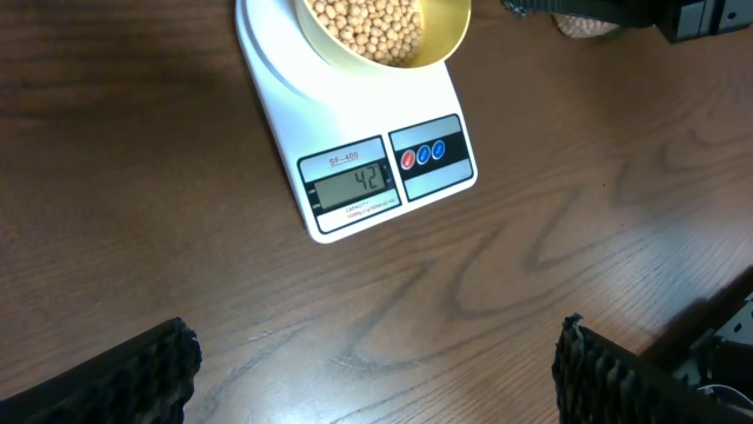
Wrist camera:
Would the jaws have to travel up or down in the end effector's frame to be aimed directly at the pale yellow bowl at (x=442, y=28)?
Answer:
Up
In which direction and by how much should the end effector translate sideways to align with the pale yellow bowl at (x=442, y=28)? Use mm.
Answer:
44mm to the right
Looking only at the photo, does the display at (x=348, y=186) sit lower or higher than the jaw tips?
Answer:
Higher
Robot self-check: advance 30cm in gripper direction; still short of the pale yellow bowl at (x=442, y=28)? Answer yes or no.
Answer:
No
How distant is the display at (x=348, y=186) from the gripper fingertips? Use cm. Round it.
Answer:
Roughly 19cm
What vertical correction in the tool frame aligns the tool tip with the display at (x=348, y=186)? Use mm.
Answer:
33mm down
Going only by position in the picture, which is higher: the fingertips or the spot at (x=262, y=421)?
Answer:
The fingertips
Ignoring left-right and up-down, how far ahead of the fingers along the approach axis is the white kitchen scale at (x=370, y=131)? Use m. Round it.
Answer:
Roughly 0.21m
